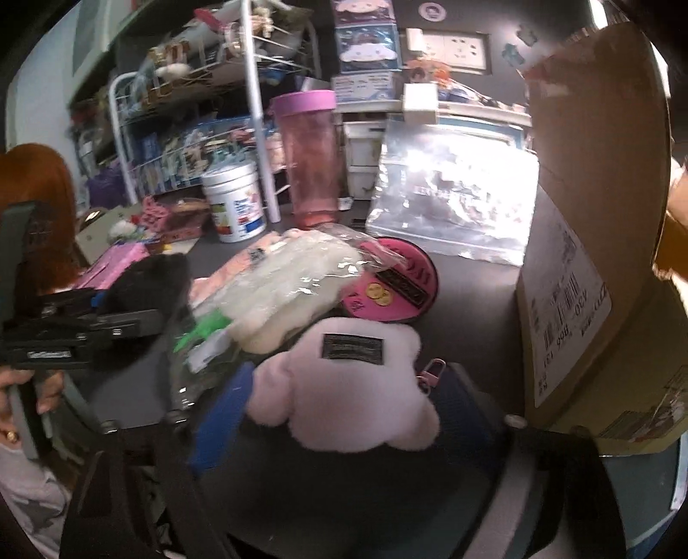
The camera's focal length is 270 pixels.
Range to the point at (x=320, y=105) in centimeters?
22.0
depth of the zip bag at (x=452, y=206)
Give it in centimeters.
26.5
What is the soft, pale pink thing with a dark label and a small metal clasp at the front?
It is a plush toy with a clip attached.
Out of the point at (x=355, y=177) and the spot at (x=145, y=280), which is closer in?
spot at (x=145, y=280)
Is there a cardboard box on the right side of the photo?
Yes, a brown cardboard box stands on the right.
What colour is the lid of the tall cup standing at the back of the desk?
Pink
